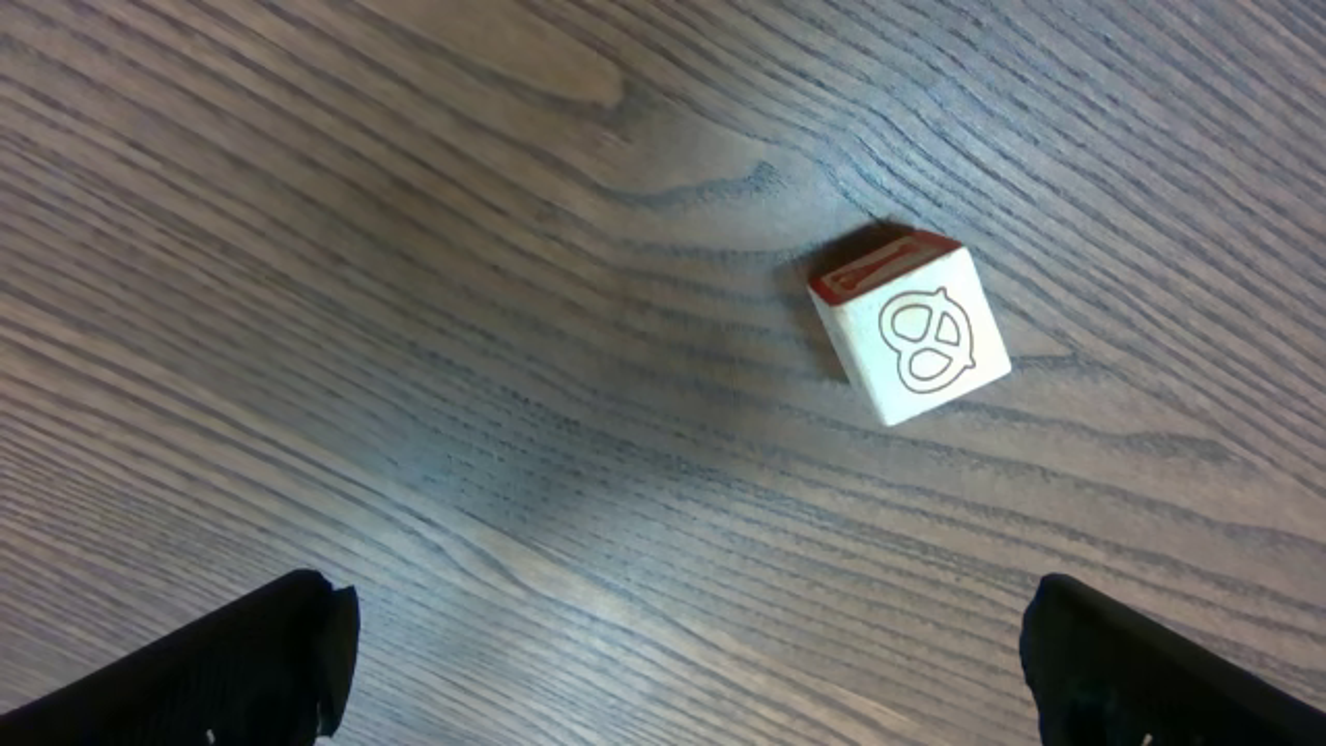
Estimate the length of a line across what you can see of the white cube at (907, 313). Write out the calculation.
Actual size ≈ 3.7 cm
Opposite edges: (879, 250), (947, 401)
Apparent size = sqrt((947 - 879)^2 + (401 - 250)^2) = 166 px
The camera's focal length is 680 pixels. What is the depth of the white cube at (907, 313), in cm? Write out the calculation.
Depth = focal length * actual size / apparent size = 680 * 3.7 / 166 = 15.2 cm
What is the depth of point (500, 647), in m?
0.201
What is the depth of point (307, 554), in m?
0.192
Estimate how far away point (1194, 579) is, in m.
0.193
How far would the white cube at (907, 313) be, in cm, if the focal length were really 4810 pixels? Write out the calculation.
Depth = focal length * actual size / apparent size = 4810 * 3.7 / 166 = 107.2 cm
